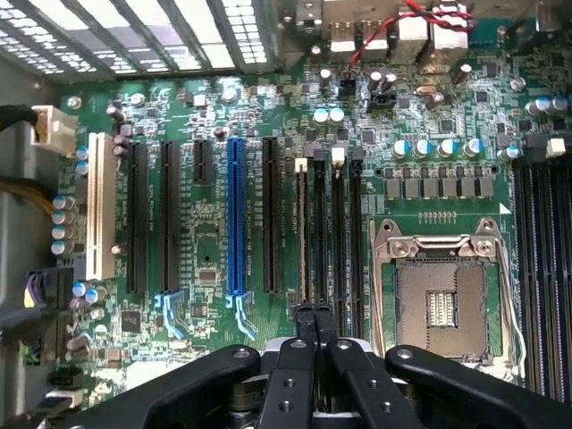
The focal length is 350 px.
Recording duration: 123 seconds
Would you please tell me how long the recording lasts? 123 seconds
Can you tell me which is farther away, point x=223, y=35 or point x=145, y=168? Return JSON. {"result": "point x=145, y=168"}
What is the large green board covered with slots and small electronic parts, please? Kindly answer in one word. Motherboard
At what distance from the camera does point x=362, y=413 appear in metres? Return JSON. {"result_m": 0.075}
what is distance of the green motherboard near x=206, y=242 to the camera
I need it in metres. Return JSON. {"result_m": 0.211}
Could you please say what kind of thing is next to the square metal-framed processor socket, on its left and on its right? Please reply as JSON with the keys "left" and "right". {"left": "long black slots", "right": "long black slots"}
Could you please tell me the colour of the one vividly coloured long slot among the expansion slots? The vividly coloured slot is blue.
